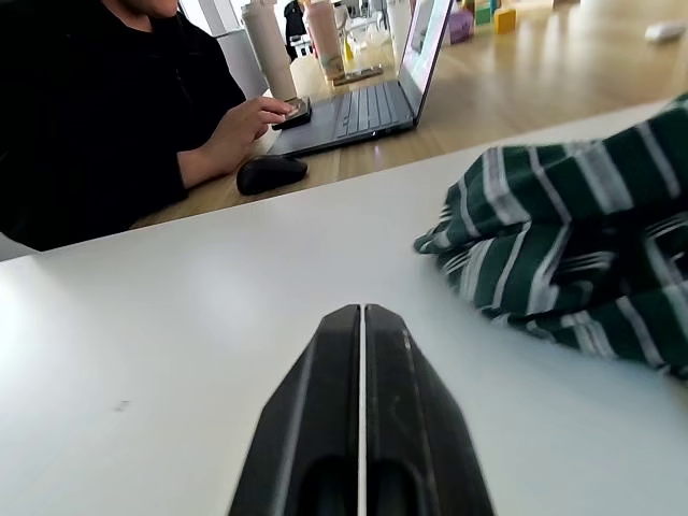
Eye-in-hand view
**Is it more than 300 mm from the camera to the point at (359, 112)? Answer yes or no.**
yes

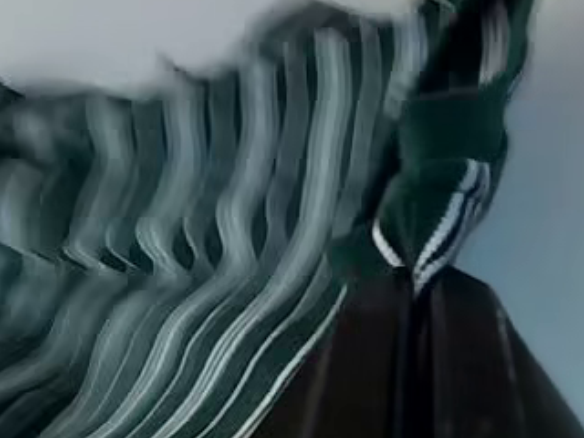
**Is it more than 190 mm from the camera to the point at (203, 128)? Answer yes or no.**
yes

